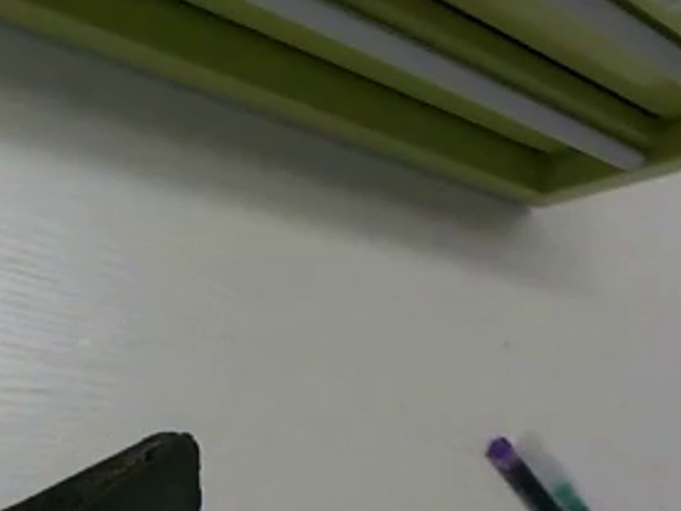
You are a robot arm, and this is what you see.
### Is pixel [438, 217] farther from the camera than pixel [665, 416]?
no

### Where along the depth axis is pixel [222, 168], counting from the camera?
The depth is 0.352 m.

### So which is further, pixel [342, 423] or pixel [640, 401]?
Pixel [640, 401] is the more distant one.

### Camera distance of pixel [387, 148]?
It's about 0.390 m away.

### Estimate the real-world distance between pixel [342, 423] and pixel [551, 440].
The distance is about 0.126 m.

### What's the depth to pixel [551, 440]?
About 0.439 m.

